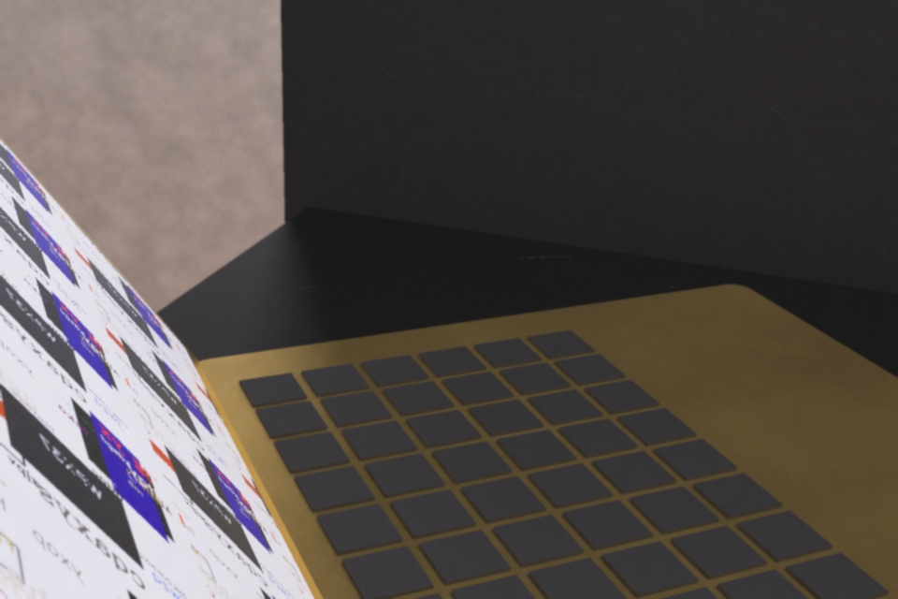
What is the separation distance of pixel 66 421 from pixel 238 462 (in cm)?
12.4

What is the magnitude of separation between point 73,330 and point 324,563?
3.44 inches

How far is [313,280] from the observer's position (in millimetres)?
461

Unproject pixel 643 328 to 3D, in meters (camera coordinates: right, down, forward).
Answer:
(0.065, 0.010, 0.400)

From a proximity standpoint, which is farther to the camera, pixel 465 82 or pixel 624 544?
pixel 465 82

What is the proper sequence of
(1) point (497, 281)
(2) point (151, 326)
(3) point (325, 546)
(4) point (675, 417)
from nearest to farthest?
1. (3) point (325, 546)
2. (2) point (151, 326)
3. (4) point (675, 417)
4. (1) point (497, 281)

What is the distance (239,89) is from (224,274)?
1.864 m

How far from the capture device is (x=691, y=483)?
0.311 meters

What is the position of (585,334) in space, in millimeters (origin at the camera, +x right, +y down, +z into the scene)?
(45, 12, 395)

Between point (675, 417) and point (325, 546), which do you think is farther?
point (675, 417)

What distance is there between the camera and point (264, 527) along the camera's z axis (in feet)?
0.836

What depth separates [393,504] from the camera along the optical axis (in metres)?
0.296

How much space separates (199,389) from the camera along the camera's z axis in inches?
12.52

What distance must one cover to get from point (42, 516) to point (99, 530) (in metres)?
0.016

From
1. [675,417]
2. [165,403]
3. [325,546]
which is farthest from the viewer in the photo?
[675,417]

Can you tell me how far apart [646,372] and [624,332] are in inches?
1.17

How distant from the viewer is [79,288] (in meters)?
0.258

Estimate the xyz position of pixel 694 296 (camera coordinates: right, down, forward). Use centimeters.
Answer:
(8.8, -0.1, 42.8)

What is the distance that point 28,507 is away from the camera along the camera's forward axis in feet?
0.415

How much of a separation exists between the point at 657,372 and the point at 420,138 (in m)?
0.184

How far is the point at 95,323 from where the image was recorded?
245mm

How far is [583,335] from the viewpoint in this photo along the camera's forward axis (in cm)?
39.4

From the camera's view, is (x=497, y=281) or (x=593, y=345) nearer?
(x=593, y=345)
